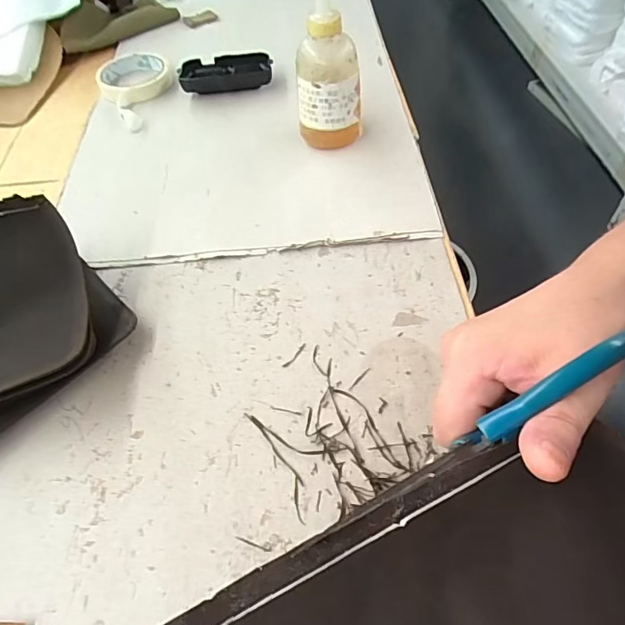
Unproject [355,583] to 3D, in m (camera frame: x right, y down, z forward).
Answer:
(0.015, 0.093, 0.161)

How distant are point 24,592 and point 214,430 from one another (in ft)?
0.45

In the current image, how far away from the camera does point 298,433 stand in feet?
1.03

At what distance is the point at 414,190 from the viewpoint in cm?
44.0

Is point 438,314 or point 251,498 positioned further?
point 438,314

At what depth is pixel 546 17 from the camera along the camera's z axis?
6.366ft

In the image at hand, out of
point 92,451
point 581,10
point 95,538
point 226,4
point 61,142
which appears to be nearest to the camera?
point 95,538

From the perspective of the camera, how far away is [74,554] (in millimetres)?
279

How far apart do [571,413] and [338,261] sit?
251 millimetres

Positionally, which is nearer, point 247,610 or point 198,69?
point 247,610

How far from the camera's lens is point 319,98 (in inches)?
17.65

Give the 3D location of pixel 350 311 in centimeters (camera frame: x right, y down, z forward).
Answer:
(3.0, -0.1, 37.1)

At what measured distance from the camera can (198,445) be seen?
315mm

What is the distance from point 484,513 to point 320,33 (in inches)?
16.04

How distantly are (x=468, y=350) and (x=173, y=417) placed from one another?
0.683ft

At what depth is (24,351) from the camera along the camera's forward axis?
12.70 inches

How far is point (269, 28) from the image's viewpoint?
2.223ft

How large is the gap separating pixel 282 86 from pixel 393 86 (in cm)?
13.4

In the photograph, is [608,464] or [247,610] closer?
[247,610]

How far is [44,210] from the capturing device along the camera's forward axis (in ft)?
1.13

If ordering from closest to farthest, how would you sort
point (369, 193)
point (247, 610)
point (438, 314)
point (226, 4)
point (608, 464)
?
point (247, 610) < point (608, 464) < point (438, 314) < point (369, 193) < point (226, 4)

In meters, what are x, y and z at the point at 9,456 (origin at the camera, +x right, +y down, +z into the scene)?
(-0.203, 0.096, 0.315)
